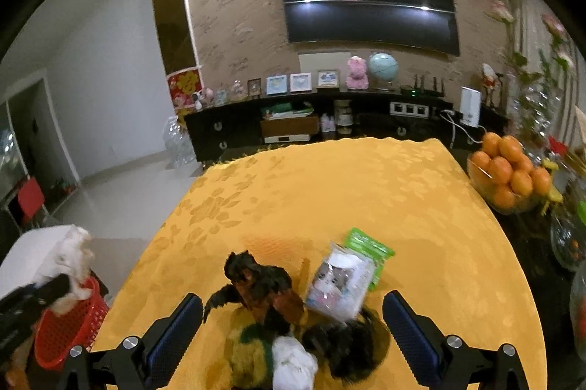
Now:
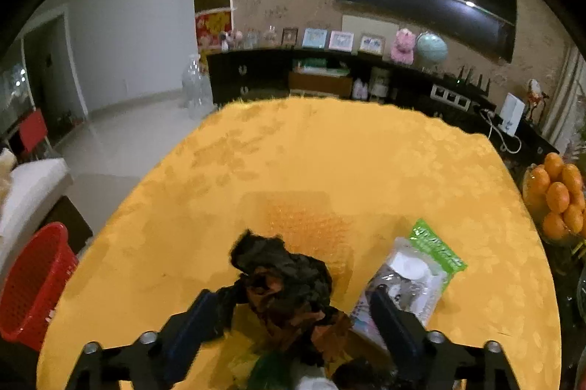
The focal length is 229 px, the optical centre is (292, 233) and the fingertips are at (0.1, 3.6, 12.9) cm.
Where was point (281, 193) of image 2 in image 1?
[257, 231]
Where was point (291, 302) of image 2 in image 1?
[261, 288]
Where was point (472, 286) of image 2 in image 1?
[413, 266]
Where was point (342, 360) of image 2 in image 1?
[305, 328]
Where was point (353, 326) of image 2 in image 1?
[307, 304]
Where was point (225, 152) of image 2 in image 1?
[213, 209]
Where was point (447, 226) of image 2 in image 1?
[390, 226]
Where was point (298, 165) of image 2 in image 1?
[268, 209]
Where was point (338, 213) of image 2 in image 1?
[301, 236]
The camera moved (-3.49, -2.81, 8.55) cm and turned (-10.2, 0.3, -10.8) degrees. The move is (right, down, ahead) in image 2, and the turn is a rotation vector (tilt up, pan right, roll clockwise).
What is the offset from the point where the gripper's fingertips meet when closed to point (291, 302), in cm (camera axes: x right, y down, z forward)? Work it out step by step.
Match in image 1: (261, 288)
Lens distortion: small
Corrected for the turn = (261, 288) rotated by (10.2, -0.3, 10.8) degrees = (255, 240)
Parallax in y = 240 − 302 = -62 px
Pixels from centre = 240 − 233 = 7 px
Depth = (focal length × move down − pixels from centre × move ahead) / parallax = (229 × (-2.81) − 7 × 8.55) / (-62) = (-643.49 − 59.85) / (-62) = -703.34 / (-62) = 11.3 cm
Right of the camera = (x − centre x) × depth / focal length = (291 − 292) × 11.3 / 229 = 0.0 cm
Down from the camera = (y − centre y) × depth / focal length = (302 − 233) × 11.3 / 229 = 3.4 cm
From the fingertips = (right, down, depth) − fingertips = (0.0, 3.4, 11.3) − (0.1, 3.6, 12.9) = (-0.1, -0.2, -1.6) cm
Is that point where the fingertips would close? yes
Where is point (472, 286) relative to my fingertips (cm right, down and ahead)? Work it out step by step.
Match in image 1: (413, 266)
Lens distortion: too large to triangulate
Depth ≈ 16.6 cm
Right of the camera ≈ 17.4 cm
Down from the camera ≈ 5.2 cm
From the fingertips = (right, down, depth) − fingertips = (17.4, 5.2, 16.6) − (0.1, 3.6, 12.9) = (17.3, 1.6, 3.7) cm
Is that point where the fingertips would close? no
